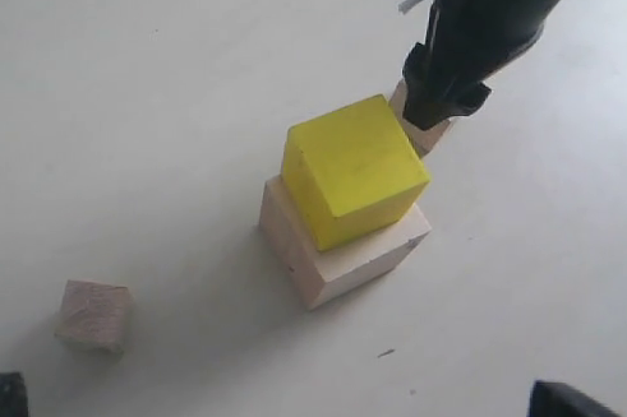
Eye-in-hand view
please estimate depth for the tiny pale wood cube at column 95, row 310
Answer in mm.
Around 406 mm
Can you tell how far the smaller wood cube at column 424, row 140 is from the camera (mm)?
Around 502 mm
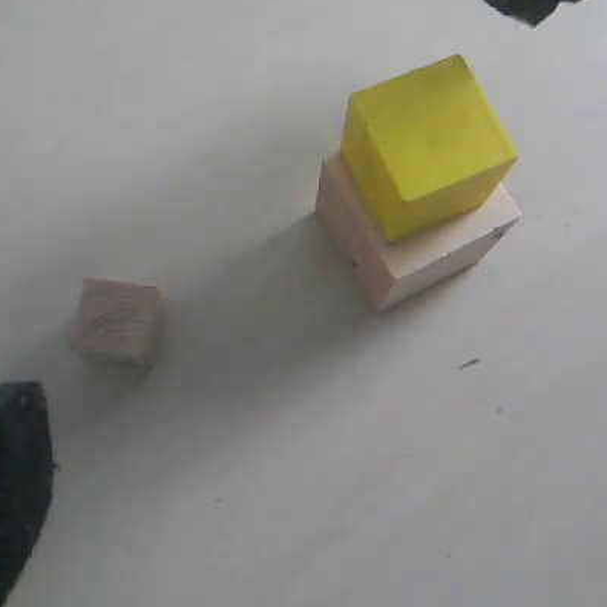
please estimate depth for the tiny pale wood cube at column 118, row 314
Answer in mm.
Around 406 mm
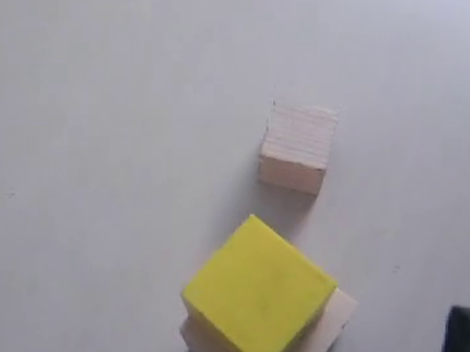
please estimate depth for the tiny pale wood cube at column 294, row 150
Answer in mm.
Around 465 mm
